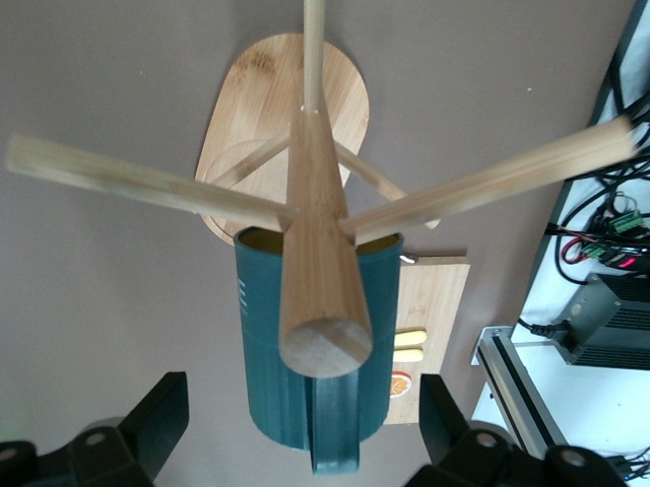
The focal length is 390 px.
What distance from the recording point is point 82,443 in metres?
0.103

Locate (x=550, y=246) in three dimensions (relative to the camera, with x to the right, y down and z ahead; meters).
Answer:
(0.269, -0.002, 0.473)

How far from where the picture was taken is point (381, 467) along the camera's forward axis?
0.757m

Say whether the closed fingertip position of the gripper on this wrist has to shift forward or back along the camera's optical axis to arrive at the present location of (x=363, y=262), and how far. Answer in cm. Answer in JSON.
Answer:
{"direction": "back", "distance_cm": 2.3}

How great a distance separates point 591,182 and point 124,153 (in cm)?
47.9

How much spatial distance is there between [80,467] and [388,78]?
33.5cm

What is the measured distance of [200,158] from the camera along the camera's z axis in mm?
362

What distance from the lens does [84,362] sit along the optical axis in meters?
0.526

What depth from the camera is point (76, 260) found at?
1.406 ft

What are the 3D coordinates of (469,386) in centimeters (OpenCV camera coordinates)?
(22.1, 21.6, 61.1)

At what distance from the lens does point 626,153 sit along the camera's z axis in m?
0.088

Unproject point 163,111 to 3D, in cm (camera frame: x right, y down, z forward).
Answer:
(-14.5, -12.0, 34.3)

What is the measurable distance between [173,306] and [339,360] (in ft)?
1.390

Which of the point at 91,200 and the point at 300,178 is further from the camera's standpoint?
the point at 91,200

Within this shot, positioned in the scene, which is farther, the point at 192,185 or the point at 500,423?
the point at 500,423

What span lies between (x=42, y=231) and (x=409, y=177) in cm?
38.3

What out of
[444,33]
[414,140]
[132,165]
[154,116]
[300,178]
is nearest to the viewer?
[132,165]

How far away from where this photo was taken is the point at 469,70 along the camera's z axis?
0.340 m

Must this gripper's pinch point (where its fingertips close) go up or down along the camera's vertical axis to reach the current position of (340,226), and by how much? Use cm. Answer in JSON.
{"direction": "up", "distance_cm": 6.9}

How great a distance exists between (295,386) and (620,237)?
452mm

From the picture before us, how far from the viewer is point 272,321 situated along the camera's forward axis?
0.153 metres

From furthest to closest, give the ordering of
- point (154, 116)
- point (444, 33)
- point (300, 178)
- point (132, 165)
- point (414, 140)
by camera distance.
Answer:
point (414, 140), point (154, 116), point (444, 33), point (300, 178), point (132, 165)

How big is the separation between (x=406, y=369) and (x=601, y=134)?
504 millimetres

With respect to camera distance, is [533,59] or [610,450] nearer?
[533,59]

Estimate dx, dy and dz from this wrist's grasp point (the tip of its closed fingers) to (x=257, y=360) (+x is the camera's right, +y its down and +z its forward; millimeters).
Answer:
(-19, -15, -1)

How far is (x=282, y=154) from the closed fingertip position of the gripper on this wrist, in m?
0.251

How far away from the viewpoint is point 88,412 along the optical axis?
59.0 cm
